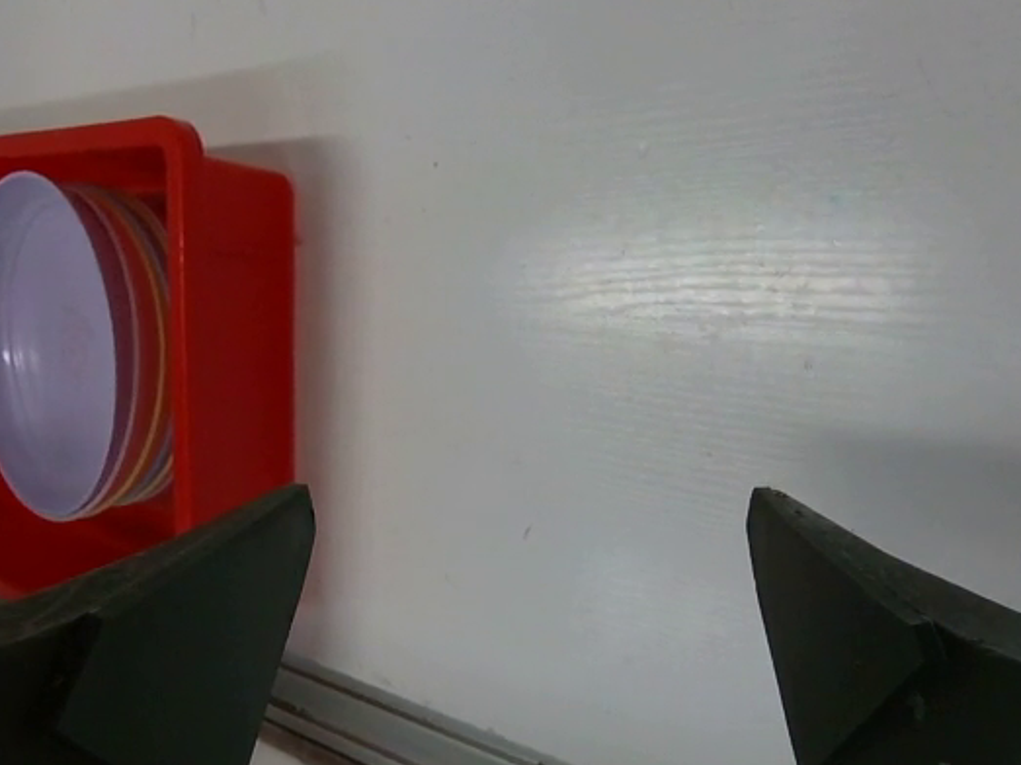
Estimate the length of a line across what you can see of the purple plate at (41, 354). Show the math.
Real size ≈ 19.8 cm
Edges: (18, 172), (64, 518)
Size in the image = √((64 - 18)² + (518 - 172)²) = 349 px
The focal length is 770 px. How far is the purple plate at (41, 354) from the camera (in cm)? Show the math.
Distance = focal length × real size / size in the image = 770 × 19.8 / 349 = 43.7 cm
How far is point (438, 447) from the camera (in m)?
0.380
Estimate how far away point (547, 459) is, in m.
0.345
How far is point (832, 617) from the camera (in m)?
0.103
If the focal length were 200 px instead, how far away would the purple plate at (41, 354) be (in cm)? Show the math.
Distance = focal length × real size / size in the image = 200 × 19.8 / 349 = 11.3 cm
